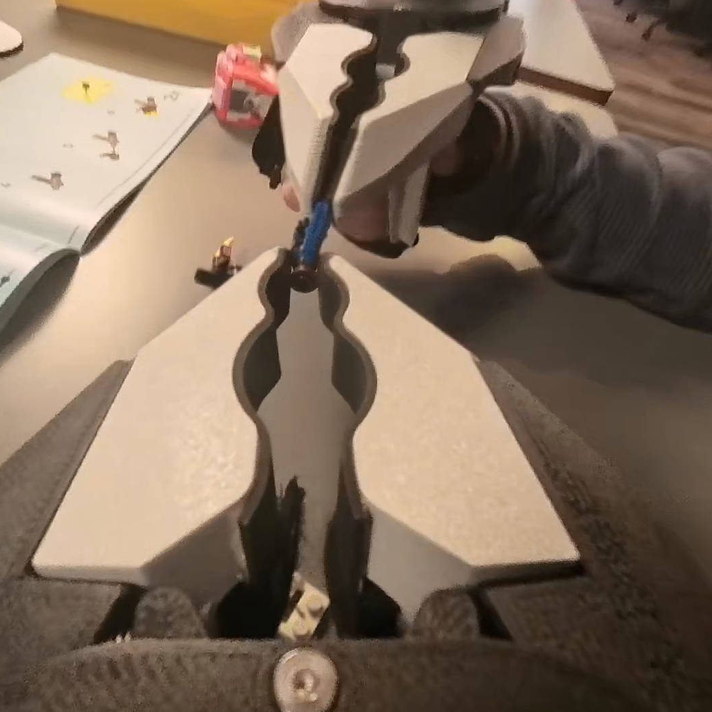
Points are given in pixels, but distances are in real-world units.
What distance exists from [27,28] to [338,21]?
339 millimetres

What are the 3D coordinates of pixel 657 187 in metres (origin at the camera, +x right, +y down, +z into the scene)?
(0.150, -0.087, 0.284)

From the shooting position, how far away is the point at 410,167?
149mm

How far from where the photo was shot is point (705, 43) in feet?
13.583

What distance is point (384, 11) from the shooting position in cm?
19.2

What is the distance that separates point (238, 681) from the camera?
0.052 m

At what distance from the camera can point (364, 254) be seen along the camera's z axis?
11.93 inches

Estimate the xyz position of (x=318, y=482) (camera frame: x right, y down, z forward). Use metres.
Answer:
(-0.015, 0.044, 0.202)

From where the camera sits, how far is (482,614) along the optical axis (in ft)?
0.214

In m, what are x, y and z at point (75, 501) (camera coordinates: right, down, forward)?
(-0.037, 0.018, 0.070)

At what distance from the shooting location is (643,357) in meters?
0.304

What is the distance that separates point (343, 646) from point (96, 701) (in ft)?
0.075

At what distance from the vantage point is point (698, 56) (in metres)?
3.925

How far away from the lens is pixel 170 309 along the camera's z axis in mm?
237
